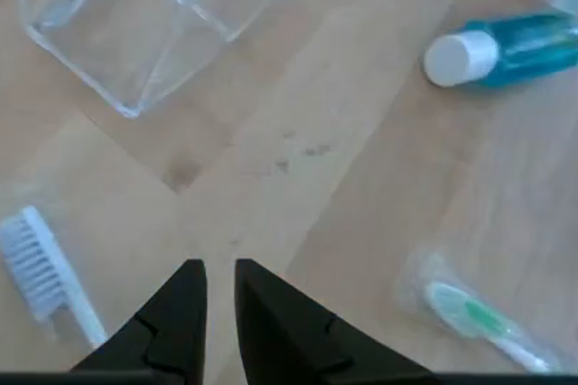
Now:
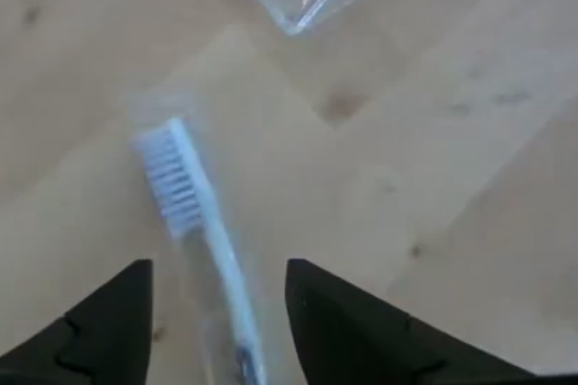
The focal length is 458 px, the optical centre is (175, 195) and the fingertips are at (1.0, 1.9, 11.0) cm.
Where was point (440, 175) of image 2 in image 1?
[273, 222]
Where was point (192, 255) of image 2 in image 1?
[60, 331]
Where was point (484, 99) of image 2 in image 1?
[296, 154]
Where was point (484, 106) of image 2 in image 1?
[297, 160]
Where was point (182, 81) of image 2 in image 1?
[32, 171]
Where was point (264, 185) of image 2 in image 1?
[120, 253]
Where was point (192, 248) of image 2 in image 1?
[59, 324]
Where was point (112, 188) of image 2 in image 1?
out of view
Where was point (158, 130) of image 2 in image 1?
[13, 219]
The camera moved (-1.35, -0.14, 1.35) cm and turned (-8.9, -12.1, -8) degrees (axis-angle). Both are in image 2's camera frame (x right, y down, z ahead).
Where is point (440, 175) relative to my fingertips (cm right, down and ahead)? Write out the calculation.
Match in image 1: (273, 222)
Lens distortion: small
Without the rotation = (273, 222) rotated by (8.9, 12.1, 8) degrees = (380, 172)
Disparity in x = 380 - 440 = -60 px
Pixels from centre = 380 - 175 = 205 px
Depth = (focal length · move right - pixels from centre · move ahead) / disparity = (458 · (-1.35) - 205 · 1.35) / (-60) = (-618.3 - 276.75) / (-60) = -895.05 / (-60) = 14.9 cm
Right of the camera = (x - centre x) · depth / focal length = (440 - 175) · 14.9 / 458 = 8.6 cm
Down from the camera = (y - centre y) · depth / focal length = (175 - 195) · 14.9 / 458 = -0.7 cm
Offset = (right, down, depth) - fingertips = (8.6, -0.7, 14.9) - (1.0, 1.9, 11.0) = (7.6, -2.6, 3.9) cm
Between the fingers? no
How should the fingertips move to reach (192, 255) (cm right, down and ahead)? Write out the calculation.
Match in image 1: (60, 331)
Lens distortion: small
Without the rotation = (60, 331) rotated by (8.9, 12.1, 8) degrees = (149, 244)
Disparity in x = 149 - 192 = -43 px
Pixels from centre = 149 - 175 = -26 px
Depth = (focal length · move right - pixels from centre · move ahead) / disparity = (458 · (-1.35) - (-26) · 1.35) / (-43) = (-618.3 - (-35.1)) / (-43) = -583.2 / (-43) = 13.6 cm
Right of the camera = (x - centre x) · depth / focal length = (192 - 175) · 13.6 / 458 = 0.5 cm
Down from the camera = (y - centre y) · depth / focal length = (255 - 195) · 13.6 / 458 = 1.8 cm
Offset = (right, down, depth) - fingertips = (0.5, 1.8, 13.6) - (1.0, 1.9, 11.0) = (-0.5, -0.1, 2.6) cm
Between the fingers? no
